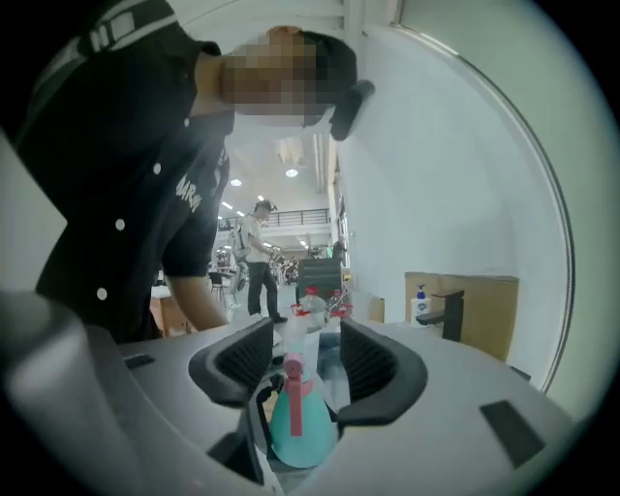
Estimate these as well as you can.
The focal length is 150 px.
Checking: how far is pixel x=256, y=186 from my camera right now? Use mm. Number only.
5720
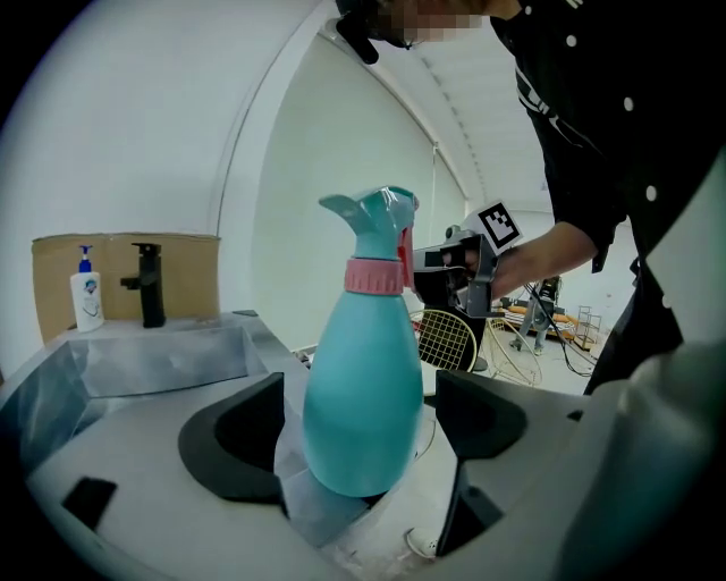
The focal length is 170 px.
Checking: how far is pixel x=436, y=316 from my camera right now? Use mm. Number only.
1067
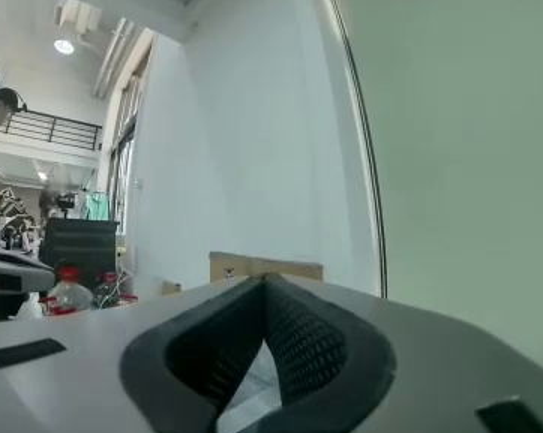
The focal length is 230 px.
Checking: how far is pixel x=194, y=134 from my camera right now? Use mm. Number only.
1287
